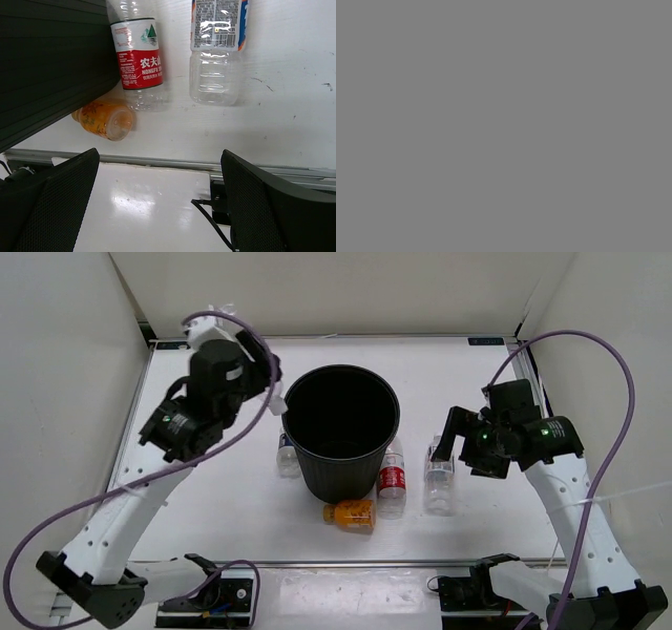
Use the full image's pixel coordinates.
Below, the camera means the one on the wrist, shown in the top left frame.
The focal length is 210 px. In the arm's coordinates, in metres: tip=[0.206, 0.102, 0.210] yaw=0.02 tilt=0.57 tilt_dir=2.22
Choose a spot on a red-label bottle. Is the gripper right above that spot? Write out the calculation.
Red-label bottle: at (139, 52)
Going straight down, the gripper lands at: (202, 100)
Gap right in the image ≈ -0.089 m
Gap up in the image ≈ 0.055 m
Image right, in the arm's axes = (cos(yaw), sin(yaw)) = (cos(0.02), sin(0.02)) = (1.000, 0.020)
Image up, in the arm's axes = (-sin(yaw), cos(yaw)) = (-0.020, 1.000)
Move = gap right * image right + gap up * image up = -0.089 * (1.000, 0.020) + 0.055 * (-0.020, 1.000) = (-0.090, 0.053) m
Target = tip + move = (0.206, 0.102) + (-0.090, 0.053) = (0.116, 0.155) m
Distance to move = sqrt((-0.090)^2 + 0.053^2) = 0.104 m
Lined up (within 0.02 m)? 0.104 >= 0.02, so no
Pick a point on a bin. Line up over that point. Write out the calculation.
Bin: at (53, 63)
Going straight down, the gripper lands at: (202, 100)
Gap right in the image ≈ -0.132 m
Gap up in the image ≈ 0.051 m
Image right, in the arm's axes = (cos(yaw), sin(yaw)) = (cos(0.02), sin(0.02)) = (1.000, 0.020)
Image up, in the arm's axes = (-sin(yaw), cos(yaw)) = (-0.020, 1.000)
Move = gap right * image right + gap up * image up = -0.132 * (1.000, 0.020) + 0.051 * (-0.020, 1.000) = (-0.133, 0.048) m
Target = tip + move = (0.206, 0.102) + (-0.133, 0.048) = (0.073, 0.150) m
Distance to move = sqrt((-0.133)^2 + 0.048^2) = 0.141 m
Already lined up (within 0.02 m)? 0.141 >= 0.02, so no
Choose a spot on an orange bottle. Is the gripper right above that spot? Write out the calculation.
Orange bottle: at (105, 118)
Going straight down, the gripper lands at: (202, 100)
Gap right in the image ≈ -0.151 m
Gap up in the image ≈ -0.045 m
Image right, in the arm's axes = (cos(yaw), sin(yaw)) = (cos(0.02), sin(0.02)) = (1.000, 0.020)
Image up, in the arm's axes = (-sin(yaw), cos(yaw)) = (-0.020, 1.000)
Move = gap right * image right + gap up * image up = -0.151 * (1.000, 0.020) + (-0.045) * (-0.020, 1.000) = (-0.150, -0.048) m
Target = tip + move = (0.206, 0.102) + (-0.150, -0.048) = (0.056, 0.054) m
Distance to move = sqrt((-0.150)^2 + (-0.048)^2) = 0.157 m
Lined up (within 0.02 m)? 0.157 >= 0.02, so no
